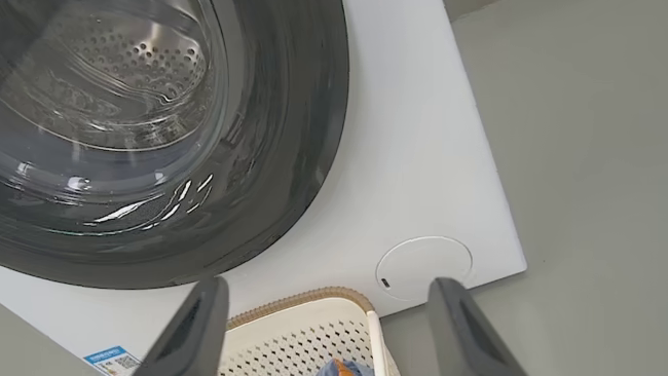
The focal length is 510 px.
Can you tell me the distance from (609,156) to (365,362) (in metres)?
0.40

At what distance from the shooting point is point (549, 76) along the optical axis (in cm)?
81.1

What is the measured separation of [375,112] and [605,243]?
1.032 ft

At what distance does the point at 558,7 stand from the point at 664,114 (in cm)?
37.3

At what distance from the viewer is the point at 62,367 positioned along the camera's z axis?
839 millimetres

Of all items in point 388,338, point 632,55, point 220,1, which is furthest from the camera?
point 632,55

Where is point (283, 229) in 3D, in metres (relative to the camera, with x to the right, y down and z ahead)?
(-0.045, 0.036, 0.450)

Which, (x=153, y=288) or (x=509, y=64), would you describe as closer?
(x=153, y=288)

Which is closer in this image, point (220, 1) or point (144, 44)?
point (220, 1)

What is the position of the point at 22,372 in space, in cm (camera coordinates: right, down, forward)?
(-56.7, 33.5, 88.3)

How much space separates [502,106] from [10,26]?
662 mm

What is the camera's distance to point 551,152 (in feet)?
2.27

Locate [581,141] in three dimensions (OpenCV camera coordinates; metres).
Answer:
(0.322, -0.061, 0.683)

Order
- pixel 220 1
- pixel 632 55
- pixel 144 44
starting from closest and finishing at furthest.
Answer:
pixel 220 1, pixel 144 44, pixel 632 55

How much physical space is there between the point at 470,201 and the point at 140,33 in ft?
1.09

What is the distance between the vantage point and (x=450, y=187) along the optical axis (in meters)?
0.48

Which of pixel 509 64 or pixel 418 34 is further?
pixel 509 64

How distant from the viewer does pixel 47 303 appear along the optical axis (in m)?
0.56

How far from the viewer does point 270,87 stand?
380 millimetres

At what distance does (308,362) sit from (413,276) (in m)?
0.15

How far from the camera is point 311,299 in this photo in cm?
52.8

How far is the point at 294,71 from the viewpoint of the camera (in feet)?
1.19

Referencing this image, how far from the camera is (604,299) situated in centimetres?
51.6
